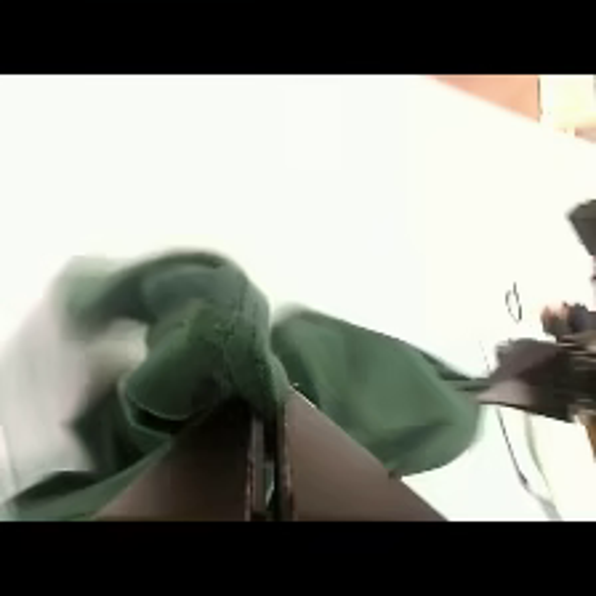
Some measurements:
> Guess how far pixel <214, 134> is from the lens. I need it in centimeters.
60.3 centimeters
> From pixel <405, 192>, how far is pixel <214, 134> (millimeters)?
346 millimeters
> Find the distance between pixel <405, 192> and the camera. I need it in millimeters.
859 millimeters
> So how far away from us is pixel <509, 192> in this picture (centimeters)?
113.2 centimeters
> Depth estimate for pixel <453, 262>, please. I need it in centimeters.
91.3 centimeters
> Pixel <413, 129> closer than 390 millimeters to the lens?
no
